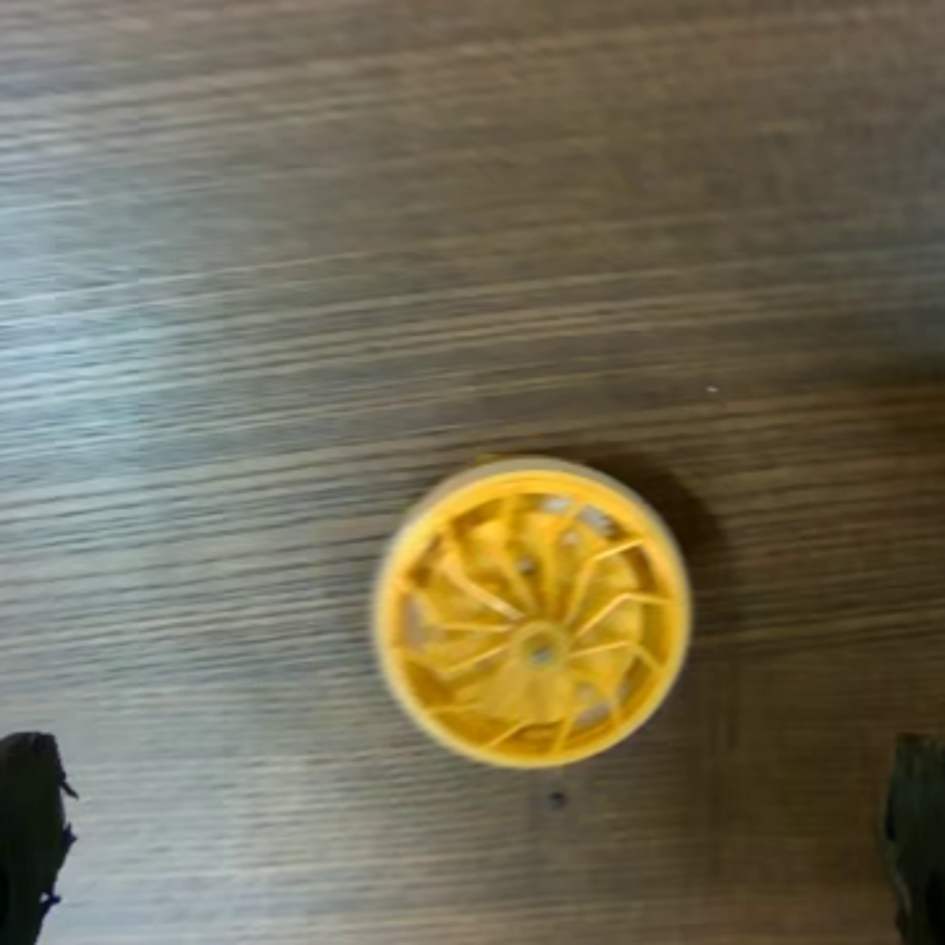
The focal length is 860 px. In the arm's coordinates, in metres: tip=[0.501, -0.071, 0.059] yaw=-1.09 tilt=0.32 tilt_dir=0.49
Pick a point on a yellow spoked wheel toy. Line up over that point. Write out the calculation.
Yellow spoked wheel toy: pixel (531, 605)
Going straight down, the gripper lands at: (470, 644)
Gap right in the picture ≈ 0.010 m
Gap up in the picture ≈ 0.007 m
Picture right, in the arm's axes = (cos(yaw), sin(yaw)) = (cos(-1.09), sin(-1.09)) = (0.462, -0.887)
Picture up, in the arm's axes = (-sin(yaw), cos(yaw)) = (0.887, 0.462)
Move = gap right · picture right + gap up · picture up = 0.010 · (0.462, -0.887) + 0.007 · (0.887, 0.462) = (0.011, -0.006) m
Goal = tip + move = (0.501, -0.071) + (0.011, -0.006) = (0.512, -0.077) m
Length of the move = √(0.011² + (-0.006)²) = 0.013 m
Lined up before moving (within 0.02 m)? 0.013 < 0.02, so yes
